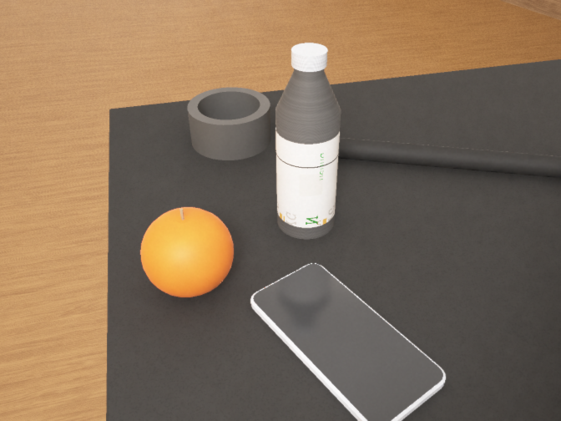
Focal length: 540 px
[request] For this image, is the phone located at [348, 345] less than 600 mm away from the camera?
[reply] Yes.
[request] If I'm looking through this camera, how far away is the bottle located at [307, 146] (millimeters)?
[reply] 475 mm.
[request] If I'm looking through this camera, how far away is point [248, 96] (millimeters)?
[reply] 694 mm.
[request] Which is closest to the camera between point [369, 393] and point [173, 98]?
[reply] Point [369, 393].
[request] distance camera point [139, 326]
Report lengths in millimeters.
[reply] 456 mm.
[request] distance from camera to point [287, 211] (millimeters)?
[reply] 528 mm.
